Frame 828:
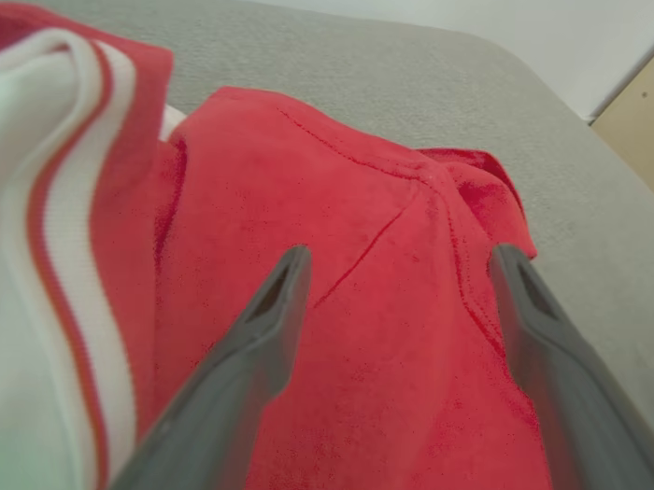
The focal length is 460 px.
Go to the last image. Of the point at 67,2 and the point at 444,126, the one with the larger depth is the point at 444,126.
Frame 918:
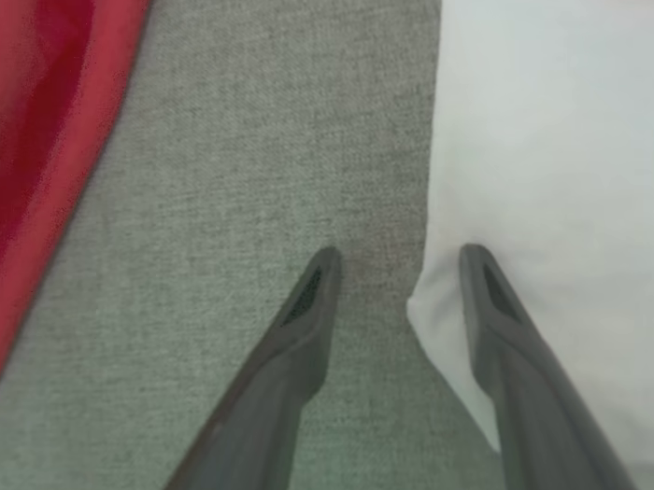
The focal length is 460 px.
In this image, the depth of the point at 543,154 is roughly 9.7 cm.
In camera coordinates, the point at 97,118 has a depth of 13.0 cm.
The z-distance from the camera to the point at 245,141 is 12.0 cm.
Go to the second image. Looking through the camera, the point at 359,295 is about 10.6 cm away.
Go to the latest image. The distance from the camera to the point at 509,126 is 9.8 cm.
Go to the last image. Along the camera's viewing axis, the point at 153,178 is 12.8 cm out.
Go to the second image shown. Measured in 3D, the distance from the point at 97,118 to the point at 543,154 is 11.5 cm.
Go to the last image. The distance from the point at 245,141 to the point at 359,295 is 4.9 cm.
